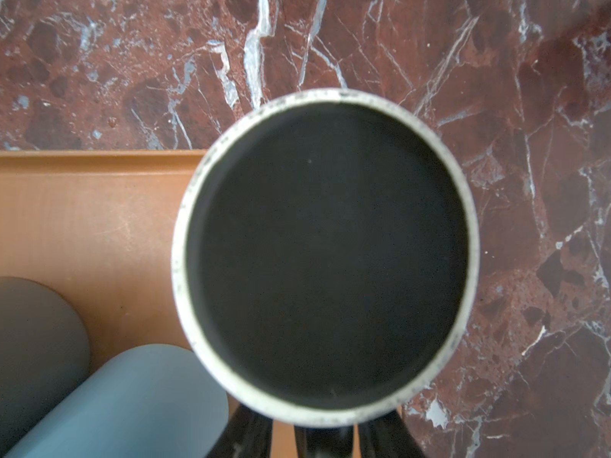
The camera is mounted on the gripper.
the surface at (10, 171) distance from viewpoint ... 14 centimeters
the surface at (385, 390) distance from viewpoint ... 6 centimeters
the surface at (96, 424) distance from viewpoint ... 10 centimeters
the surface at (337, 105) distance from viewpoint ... 6 centimeters
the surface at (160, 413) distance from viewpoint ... 11 centimeters
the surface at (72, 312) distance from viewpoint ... 14 centimeters
